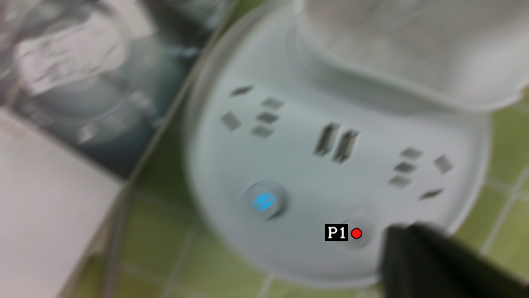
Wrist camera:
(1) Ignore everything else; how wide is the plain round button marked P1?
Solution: Roughly 0.016 m.
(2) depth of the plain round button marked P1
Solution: Roughly 0.189 m.
